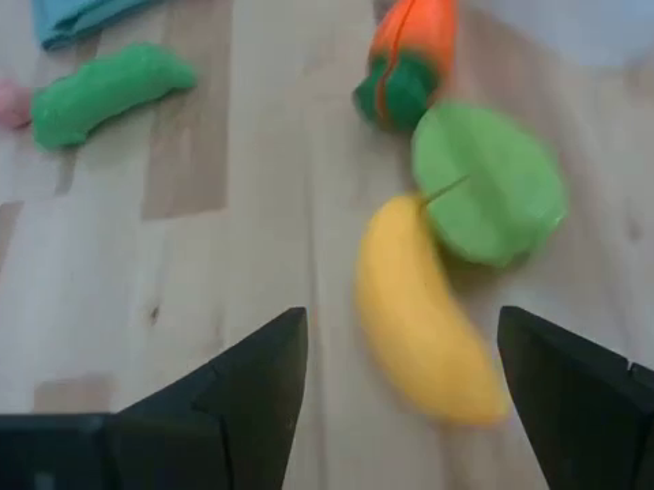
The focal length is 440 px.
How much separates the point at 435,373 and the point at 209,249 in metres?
0.124

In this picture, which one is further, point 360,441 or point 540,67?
point 540,67

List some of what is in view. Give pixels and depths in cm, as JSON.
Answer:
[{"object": "banana", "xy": [423, 327], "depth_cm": 15.2}]

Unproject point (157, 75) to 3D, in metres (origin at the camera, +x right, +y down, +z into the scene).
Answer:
(-0.092, -0.092, 0.249)

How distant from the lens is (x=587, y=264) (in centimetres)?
17.6

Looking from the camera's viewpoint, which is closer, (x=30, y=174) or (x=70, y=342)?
(x=70, y=342)

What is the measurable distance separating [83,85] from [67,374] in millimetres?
148

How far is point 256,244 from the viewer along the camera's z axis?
21.4 cm

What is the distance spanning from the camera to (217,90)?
258mm

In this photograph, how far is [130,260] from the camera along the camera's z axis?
226mm

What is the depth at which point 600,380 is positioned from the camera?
6.4cm

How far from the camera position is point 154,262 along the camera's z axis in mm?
222

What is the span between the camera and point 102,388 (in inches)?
7.98

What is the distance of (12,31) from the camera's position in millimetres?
320

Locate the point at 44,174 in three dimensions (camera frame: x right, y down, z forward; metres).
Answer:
(-0.158, -0.039, 0.261)

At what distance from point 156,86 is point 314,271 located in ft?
0.467

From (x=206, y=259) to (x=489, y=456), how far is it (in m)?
0.149

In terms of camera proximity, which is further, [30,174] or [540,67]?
[30,174]
